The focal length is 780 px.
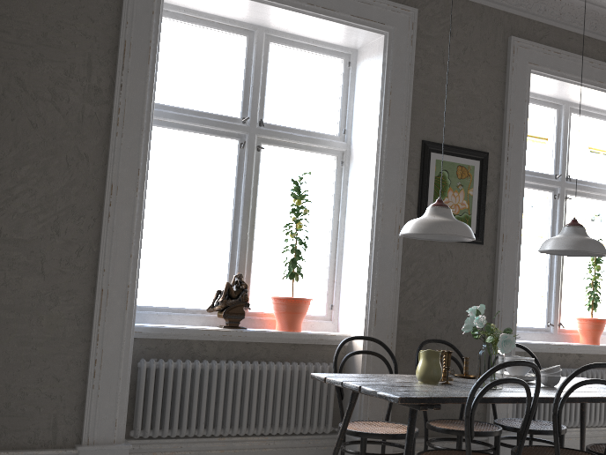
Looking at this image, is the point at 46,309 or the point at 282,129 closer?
the point at 46,309

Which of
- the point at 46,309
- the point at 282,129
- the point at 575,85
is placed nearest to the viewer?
the point at 46,309

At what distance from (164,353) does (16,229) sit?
1032mm

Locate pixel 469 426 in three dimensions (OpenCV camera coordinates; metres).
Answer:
(0.68, 0.82, 3.15)

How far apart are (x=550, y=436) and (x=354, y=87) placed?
9.29ft

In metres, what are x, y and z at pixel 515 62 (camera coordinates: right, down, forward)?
(1.44, -1.12, 5.21)

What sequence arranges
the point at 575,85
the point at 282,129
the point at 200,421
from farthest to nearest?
the point at 575,85 → the point at 282,129 → the point at 200,421

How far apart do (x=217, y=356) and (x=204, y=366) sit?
0.47ft

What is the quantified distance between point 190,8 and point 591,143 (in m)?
7.59

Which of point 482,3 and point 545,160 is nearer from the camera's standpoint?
point 482,3

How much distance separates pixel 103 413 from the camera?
4047mm

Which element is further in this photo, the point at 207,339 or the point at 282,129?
the point at 282,129

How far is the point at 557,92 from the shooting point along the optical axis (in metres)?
5.67

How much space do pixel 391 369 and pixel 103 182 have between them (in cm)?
187

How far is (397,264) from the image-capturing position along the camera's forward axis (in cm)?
476

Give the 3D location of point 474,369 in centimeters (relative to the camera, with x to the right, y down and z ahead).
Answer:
(112, 92, 499)

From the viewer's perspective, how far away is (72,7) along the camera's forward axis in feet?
13.5

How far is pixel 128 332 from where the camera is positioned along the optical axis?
13.5 ft

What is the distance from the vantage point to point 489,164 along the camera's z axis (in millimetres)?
5116

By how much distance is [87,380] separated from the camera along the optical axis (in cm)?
404

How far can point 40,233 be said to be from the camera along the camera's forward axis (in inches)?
158

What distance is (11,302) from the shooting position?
3.94 metres

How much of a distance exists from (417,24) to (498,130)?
0.89m
